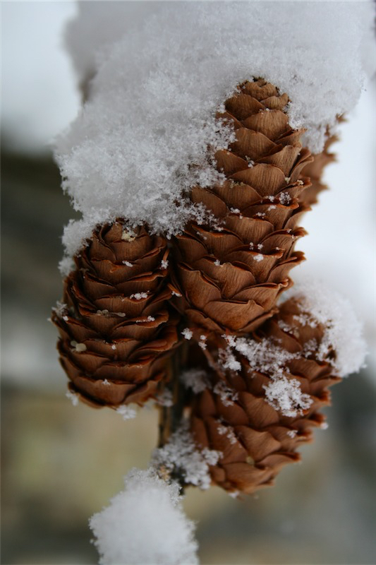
[INFO] depth at the cluster of pine cones: 7.7 cm
[INFO] the pine cone @ (246, 217) distance from lens: 7.2 cm
[INFO] distance camera to point (214, 307): 7.7 cm
